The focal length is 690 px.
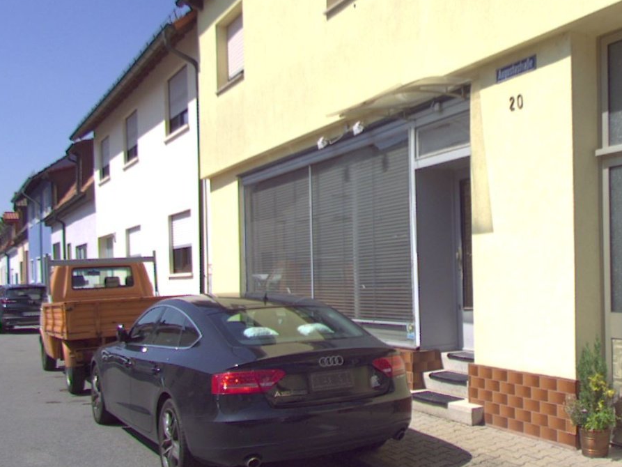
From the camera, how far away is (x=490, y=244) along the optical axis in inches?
248

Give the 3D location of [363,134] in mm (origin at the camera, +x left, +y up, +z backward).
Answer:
(-658, 1151, -8403)

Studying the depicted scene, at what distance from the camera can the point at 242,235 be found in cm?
1218

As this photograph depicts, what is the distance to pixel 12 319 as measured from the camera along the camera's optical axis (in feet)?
77.3

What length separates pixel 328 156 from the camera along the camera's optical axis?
934 centimetres

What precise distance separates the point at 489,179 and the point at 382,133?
2.10 metres

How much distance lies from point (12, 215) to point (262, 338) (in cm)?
5599

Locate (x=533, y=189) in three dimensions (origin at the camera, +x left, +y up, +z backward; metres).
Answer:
(-1.90, 0.36, -5.80)

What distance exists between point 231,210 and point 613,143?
795 cm

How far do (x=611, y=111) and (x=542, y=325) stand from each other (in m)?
1.79

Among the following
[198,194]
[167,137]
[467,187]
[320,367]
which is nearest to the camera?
[320,367]

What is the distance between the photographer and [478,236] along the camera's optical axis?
6.42m

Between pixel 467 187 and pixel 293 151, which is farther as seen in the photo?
pixel 293 151

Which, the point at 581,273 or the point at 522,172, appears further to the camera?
the point at 522,172

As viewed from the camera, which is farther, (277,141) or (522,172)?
(277,141)

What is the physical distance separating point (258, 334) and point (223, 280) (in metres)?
7.56

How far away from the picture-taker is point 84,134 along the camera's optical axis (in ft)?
74.5

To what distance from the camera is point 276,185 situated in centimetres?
1136

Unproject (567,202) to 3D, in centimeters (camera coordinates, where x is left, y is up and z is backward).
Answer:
(-209, 25, -548)

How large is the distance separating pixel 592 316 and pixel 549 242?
687 mm

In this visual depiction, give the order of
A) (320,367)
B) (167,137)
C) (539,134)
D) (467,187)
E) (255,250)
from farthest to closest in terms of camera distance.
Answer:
(167,137)
(255,250)
(467,187)
(539,134)
(320,367)

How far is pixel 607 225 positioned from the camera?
5.48 m

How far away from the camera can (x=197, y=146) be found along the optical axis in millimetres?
14339
